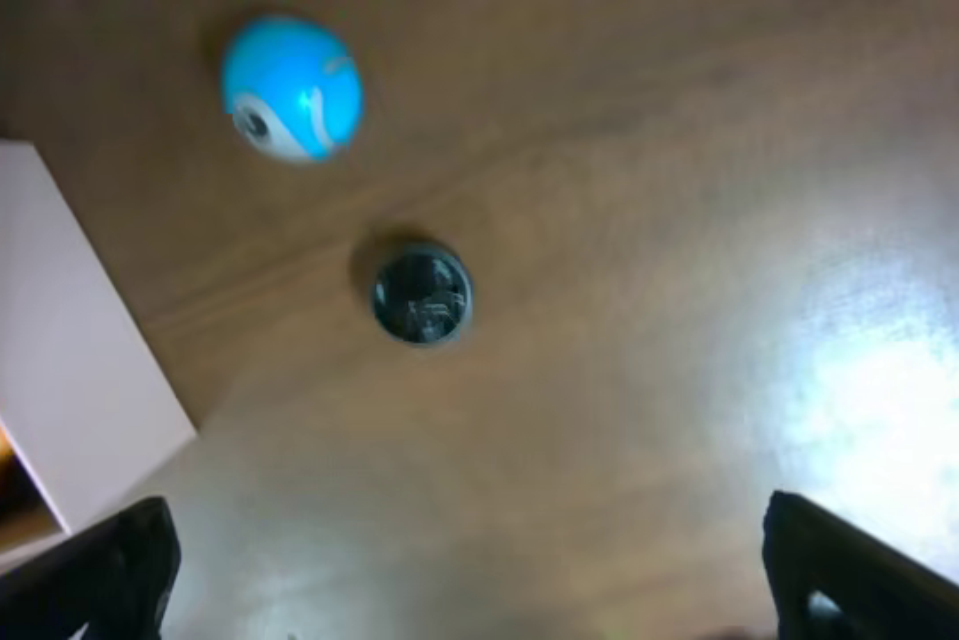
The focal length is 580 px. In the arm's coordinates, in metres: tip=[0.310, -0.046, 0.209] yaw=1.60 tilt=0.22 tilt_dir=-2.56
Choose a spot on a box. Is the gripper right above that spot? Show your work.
Box: pixel (0, 269)
Going straight down, the gripper lands at: (506, 286)
Gap right in the picture ≈ -0.234 m
Gap up in the picture ≈ 0.015 m
Picture right, in the arm's axes = (cos(yaw), sin(yaw)) = (cos(1.60), sin(1.60)) = (-0.029, 1.000)
Picture up, in the arm's axes = (-sin(yaw), cos(yaw)) = (-1.000, -0.029)
Move = gap right × picture right + gap up × picture up = -0.234 × (-0.029, 1.000) + 0.015 × (-1.000, -0.029) = (-0.008, -0.234) m
New position = tip + move = (0.310, -0.046) + (-0.008, -0.234) = (0.302, -0.280) m
Distance to move = √((-0.008)² + (-0.234)²) = 0.234 m
Lined up (within 0.02 m)? 0.234 ≥ 0.02, so no
